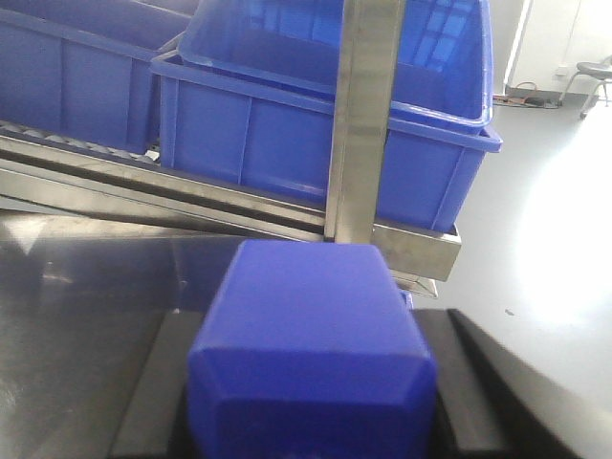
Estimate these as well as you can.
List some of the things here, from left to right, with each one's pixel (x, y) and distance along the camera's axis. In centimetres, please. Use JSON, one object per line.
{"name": "blue plastic bin", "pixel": [76, 69], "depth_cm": 69.3}
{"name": "blue plastic bin", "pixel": [238, 131], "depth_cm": 66.1}
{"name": "blue plastic bin", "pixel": [444, 74], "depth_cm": 90.5}

